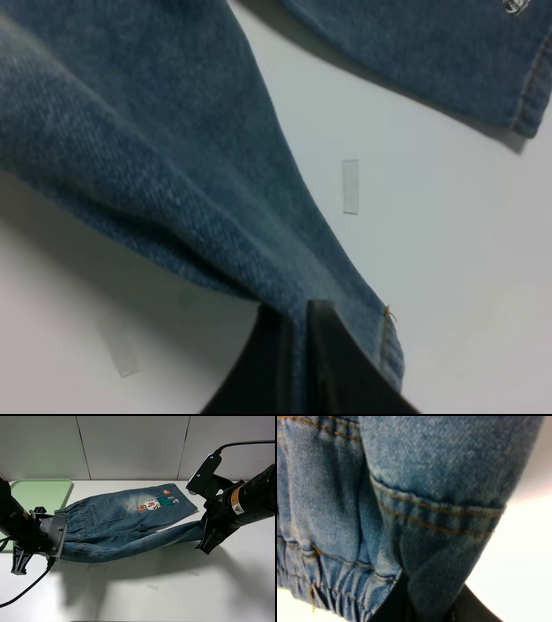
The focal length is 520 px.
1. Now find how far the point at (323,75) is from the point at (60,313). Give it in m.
about 0.176 m
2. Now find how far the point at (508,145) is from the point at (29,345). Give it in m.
about 0.287 m
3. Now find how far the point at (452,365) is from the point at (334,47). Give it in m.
about 0.196 m
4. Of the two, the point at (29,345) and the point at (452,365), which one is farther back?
the point at (452,365)
